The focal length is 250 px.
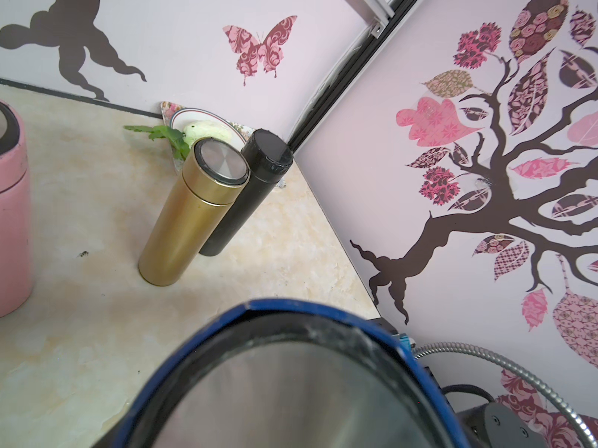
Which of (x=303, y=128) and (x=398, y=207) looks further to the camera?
(x=303, y=128)

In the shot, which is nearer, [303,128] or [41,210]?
[41,210]

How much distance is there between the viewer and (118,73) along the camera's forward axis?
45.8cm

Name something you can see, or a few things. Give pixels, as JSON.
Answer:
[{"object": "lid", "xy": [290, 388]}]

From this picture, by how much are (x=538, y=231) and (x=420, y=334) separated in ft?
1.114

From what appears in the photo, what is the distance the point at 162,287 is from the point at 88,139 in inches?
10.72

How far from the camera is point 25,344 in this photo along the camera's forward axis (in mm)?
241

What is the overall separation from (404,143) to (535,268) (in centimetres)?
36.9

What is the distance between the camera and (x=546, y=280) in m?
0.520

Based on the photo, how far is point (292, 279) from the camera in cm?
53.8

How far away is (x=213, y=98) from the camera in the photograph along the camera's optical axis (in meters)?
0.614

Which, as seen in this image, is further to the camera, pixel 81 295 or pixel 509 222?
pixel 509 222

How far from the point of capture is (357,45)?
2.307ft

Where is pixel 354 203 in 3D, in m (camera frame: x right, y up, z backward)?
(0.166, 0.061, -0.778)

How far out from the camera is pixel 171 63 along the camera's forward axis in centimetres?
49.8

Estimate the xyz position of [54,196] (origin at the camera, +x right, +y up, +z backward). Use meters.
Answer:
(-0.336, 0.036, -0.321)

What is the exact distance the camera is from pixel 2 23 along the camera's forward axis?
13.02 inches

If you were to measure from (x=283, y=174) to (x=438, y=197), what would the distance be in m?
0.472
